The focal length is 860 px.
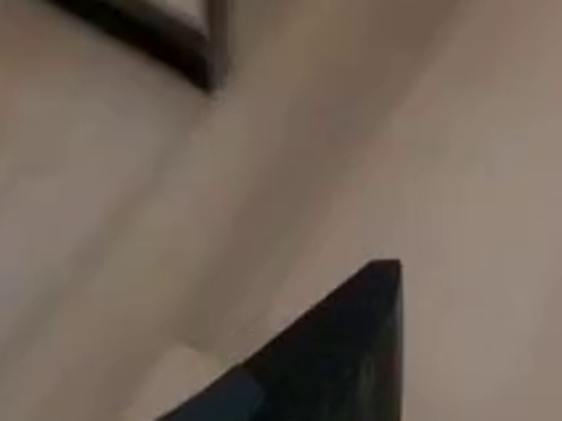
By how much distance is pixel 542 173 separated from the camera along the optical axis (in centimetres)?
27.4

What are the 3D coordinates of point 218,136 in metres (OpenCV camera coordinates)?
(-0.018, -0.023, 0.271)

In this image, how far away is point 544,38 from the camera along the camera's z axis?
0.284 m

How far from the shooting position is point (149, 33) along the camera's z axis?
0.263 metres

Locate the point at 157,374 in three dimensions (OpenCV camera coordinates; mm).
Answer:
(-33, 46, 256)

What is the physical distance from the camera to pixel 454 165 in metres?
0.273

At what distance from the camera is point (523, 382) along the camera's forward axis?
0.855 feet

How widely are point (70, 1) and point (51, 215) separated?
0.214 feet

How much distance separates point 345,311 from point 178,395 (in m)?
0.174

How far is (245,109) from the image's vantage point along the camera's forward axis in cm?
27.3

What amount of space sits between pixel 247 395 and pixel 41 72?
21.7 cm

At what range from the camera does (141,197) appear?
266 mm

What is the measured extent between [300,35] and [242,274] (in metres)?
0.079

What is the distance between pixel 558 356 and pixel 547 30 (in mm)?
111

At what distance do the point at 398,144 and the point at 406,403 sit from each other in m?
0.081

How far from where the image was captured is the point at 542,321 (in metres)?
0.265

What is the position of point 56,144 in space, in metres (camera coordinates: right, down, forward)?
(-0.064, -0.020, 0.268)

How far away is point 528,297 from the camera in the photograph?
266mm
